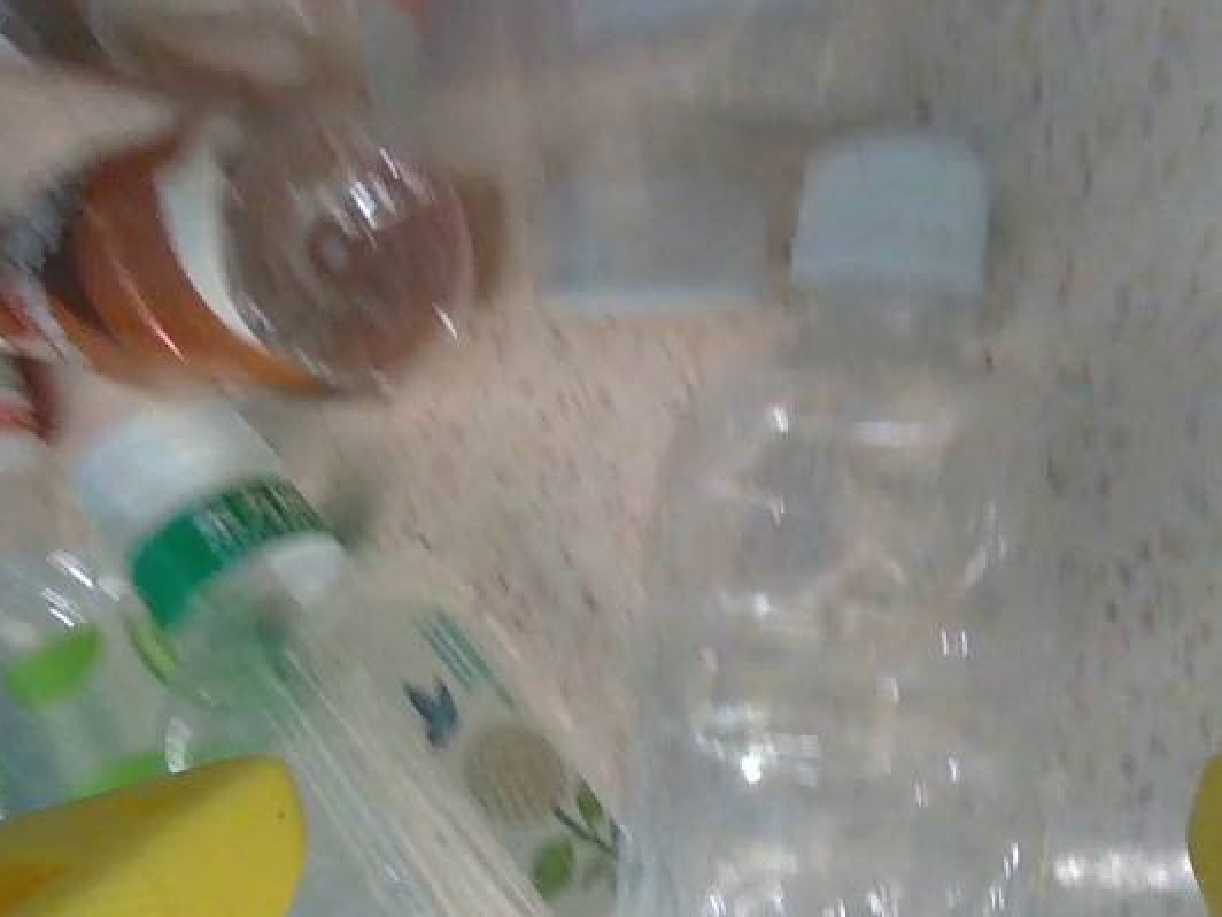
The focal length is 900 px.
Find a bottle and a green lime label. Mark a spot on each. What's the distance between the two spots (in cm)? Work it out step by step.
Bottle: pixel (834, 819), depth ≈ 18.1 cm
Green lime label: pixel (228, 527), depth ≈ 18.9 cm
Offset across the image ≈ 14.0 cm
Depth offset = 18.9 - 18.1 = 0.8 cm
Straight-line distance = sqrt(offset across the image^2 + depth offset^2) = sqrt(14.0^2 + 0.8^2) = 14.0 cm
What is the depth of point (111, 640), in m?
0.20
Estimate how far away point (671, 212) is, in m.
0.15
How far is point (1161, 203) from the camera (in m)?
0.15
